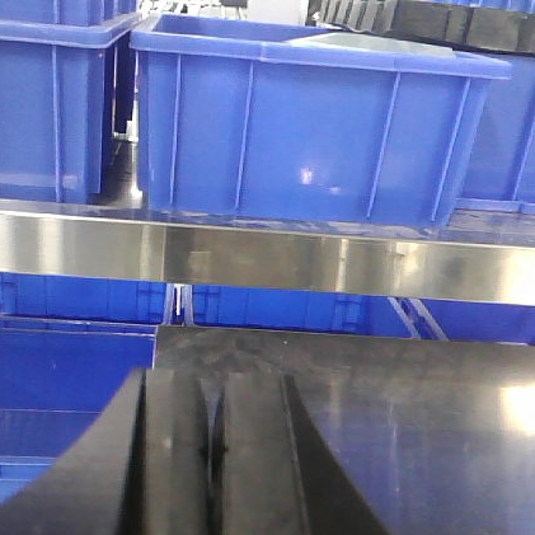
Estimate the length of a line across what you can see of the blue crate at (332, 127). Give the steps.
Real size ≈ 31.9 cm
Edges: (140, 109), (472, 141)
Size in the image = sqrt((472 - 140)^2 + (141 - 109)^2) = 334 px
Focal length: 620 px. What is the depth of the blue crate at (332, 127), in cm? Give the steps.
Depth = focal length * real size / size in the image = 620 * 31.9 / 334 = 59.2 cm
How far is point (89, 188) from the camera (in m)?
0.616
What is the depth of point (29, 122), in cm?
57.9
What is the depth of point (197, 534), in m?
0.082
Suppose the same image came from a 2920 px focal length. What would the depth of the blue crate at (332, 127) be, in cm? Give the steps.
Depth = focal length * real size / size in the image = 2920 * 31.9 / 334 = 278.9 cm
